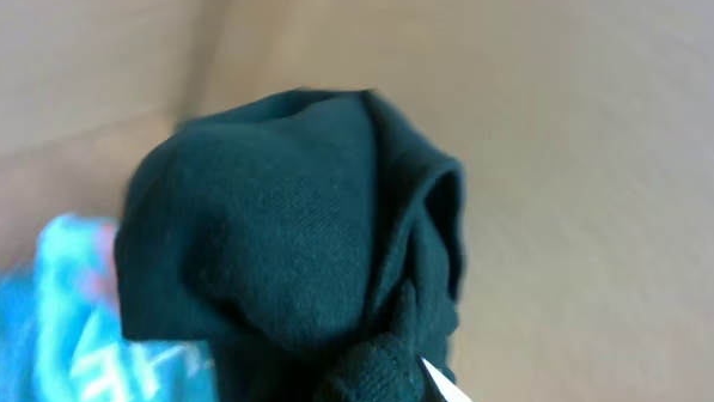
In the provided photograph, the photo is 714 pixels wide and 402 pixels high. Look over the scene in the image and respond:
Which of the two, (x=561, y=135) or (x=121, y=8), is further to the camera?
(x=121, y=8)

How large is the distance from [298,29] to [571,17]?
0.20m

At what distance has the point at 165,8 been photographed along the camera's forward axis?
371mm

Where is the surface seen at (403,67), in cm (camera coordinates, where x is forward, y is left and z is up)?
(28.1, -3.4, 9.6)

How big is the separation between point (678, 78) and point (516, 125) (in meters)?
0.09

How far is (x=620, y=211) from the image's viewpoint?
24.4 centimetres

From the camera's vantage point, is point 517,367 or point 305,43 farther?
point 517,367

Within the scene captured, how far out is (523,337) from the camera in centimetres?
34.0

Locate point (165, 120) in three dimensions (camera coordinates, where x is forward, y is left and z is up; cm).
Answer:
(49.4, 24.3, 10.3)

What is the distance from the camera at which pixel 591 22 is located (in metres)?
0.21

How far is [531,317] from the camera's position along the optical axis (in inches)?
12.74

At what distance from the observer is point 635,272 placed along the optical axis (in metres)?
0.26

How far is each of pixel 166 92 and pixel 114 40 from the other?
10.8cm

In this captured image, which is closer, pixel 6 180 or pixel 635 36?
pixel 635 36

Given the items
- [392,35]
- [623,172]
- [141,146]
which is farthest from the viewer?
[141,146]

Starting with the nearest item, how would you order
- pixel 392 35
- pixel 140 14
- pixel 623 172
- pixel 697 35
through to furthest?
1. pixel 697 35
2. pixel 623 172
3. pixel 392 35
4. pixel 140 14

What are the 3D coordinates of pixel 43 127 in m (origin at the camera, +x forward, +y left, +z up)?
(0.385, 0.312, 0.073)

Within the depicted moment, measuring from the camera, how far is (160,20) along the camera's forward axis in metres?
0.38

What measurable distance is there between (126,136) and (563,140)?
457 mm

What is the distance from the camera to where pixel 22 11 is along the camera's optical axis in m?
0.29

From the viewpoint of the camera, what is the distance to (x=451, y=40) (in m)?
0.25

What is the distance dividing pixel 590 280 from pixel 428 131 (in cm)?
16.0

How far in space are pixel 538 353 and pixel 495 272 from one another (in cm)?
9.0
